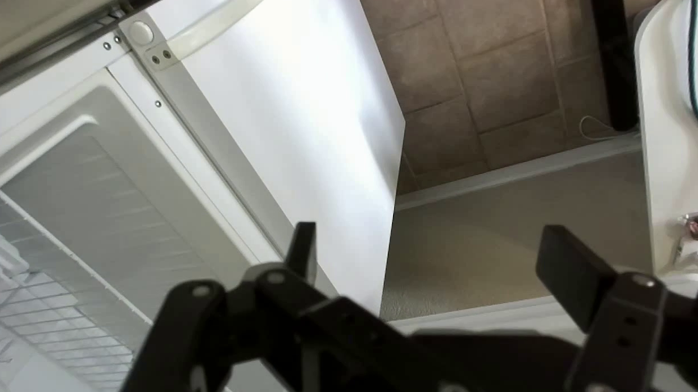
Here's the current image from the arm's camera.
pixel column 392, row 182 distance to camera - 123 centimeters.
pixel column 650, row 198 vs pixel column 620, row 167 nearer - Pixel column 650, row 198.
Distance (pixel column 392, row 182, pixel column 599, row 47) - 81 centimeters.
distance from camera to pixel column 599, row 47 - 133 centimeters.
